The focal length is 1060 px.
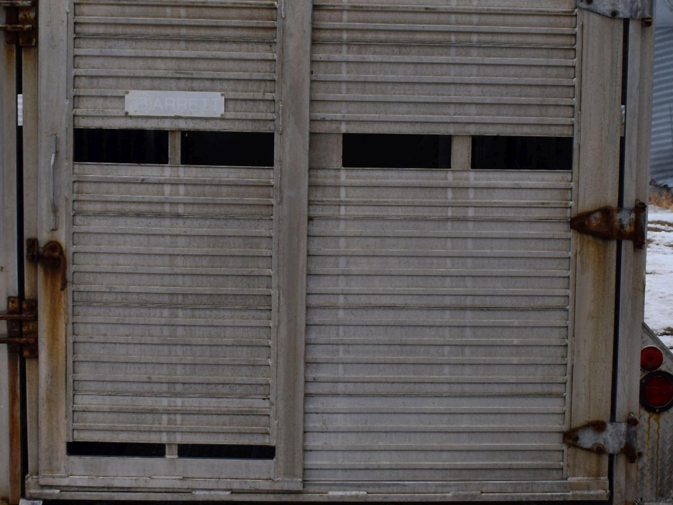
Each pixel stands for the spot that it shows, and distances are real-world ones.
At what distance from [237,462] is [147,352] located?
0.54m

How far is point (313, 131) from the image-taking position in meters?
3.98

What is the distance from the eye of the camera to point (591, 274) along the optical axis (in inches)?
158

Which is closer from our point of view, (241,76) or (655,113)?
(241,76)

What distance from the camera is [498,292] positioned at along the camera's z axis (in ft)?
13.2

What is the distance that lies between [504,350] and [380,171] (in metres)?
0.83

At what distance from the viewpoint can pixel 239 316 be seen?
402cm

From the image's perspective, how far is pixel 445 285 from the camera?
4.03 meters

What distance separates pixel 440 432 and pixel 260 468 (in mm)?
694

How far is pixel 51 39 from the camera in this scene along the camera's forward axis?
3913 millimetres

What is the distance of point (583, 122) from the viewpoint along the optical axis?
3970mm

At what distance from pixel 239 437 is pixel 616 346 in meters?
1.48

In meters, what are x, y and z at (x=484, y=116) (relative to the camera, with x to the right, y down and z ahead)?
(0.56, -0.51, 3.97)

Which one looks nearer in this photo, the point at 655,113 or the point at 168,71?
the point at 168,71

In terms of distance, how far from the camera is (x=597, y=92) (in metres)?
3.97

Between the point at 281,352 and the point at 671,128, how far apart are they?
17449 millimetres

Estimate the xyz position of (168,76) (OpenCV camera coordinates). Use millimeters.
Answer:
(-619, -649, 3940)

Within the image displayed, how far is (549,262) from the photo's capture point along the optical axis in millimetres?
4023

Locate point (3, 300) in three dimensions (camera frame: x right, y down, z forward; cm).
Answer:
(-124, 18, 401)

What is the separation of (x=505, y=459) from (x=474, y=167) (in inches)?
44.2
